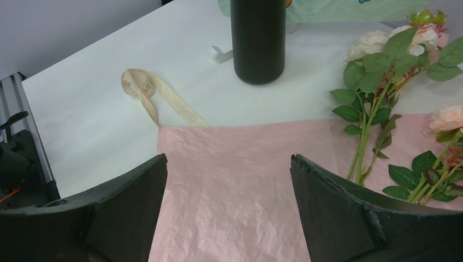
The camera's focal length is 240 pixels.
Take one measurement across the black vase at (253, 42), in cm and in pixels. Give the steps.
Physical span ≈ 9.2 cm
Endpoints: (232, 42), (284, 42)
Span in pixels = 284 − 232 = 52 px
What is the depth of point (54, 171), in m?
0.42
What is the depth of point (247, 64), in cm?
42.0
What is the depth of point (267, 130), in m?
0.40
